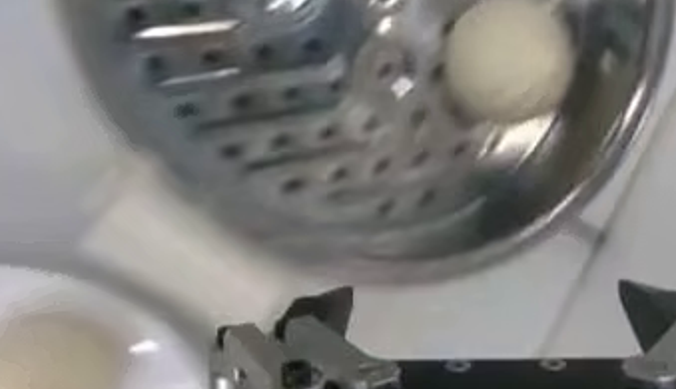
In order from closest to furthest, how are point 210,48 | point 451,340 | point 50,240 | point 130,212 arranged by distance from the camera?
point 130,212 → point 210,48 → point 50,240 → point 451,340

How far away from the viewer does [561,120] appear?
0.36 m

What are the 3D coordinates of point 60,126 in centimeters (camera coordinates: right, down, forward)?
(-17.2, -4.4, 45.0)

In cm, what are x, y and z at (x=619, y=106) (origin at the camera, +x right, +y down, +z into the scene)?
(15.2, -4.7, 33.5)

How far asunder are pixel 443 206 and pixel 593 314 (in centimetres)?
26.8

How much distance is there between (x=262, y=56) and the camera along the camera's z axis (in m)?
0.33

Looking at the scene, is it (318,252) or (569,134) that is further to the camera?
(569,134)

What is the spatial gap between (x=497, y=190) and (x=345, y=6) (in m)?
0.13

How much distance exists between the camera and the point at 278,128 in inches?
13.41

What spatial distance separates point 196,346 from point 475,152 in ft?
0.79

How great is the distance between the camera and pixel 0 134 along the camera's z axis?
1.450 feet

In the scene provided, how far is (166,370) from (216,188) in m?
0.18

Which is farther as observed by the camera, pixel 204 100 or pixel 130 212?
pixel 204 100

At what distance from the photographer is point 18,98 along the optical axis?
442 mm

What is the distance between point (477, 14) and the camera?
34.8 cm

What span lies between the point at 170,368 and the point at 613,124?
321 millimetres

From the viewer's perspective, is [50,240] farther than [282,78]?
Yes

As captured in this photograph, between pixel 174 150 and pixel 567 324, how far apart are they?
40.1cm

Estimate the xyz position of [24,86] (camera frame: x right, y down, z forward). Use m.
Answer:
(-0.190, -0.068, 0.442)

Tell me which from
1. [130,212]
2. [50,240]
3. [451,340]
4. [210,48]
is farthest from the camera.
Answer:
[451,340]

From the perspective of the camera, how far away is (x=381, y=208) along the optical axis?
362 millimetres

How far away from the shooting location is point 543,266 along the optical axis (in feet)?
1.87

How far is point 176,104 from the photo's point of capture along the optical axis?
323mm
